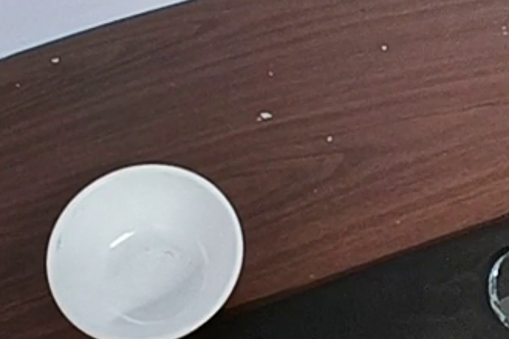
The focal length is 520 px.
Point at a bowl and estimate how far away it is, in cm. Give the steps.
Pixel: (144, 251)
Edges: (47, 255), (242, 255)
Size in the image = 242 - 47 = 195 px
Real size: about 11.7 cm
Distance from the camera = focal length * real size / size in the image = 520 * 11.7 / 195 = 31.2 cm
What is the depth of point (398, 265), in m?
0.334
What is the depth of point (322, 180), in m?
0.378
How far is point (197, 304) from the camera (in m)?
0.301
